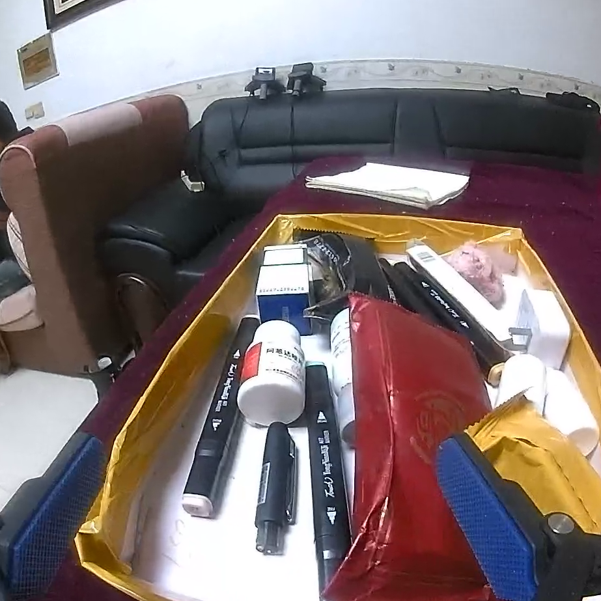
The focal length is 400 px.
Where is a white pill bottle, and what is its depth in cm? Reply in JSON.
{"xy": [272, 381], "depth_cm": 18.9}
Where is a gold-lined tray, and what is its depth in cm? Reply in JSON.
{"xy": [160, 398], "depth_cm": 18.6}
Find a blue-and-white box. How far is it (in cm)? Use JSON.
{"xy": [283, 289], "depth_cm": 25.7}
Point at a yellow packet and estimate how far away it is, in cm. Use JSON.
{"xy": [542, 463], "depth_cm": 10.9}
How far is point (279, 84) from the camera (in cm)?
145.3
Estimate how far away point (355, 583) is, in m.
0.104
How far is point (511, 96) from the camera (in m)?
1.202
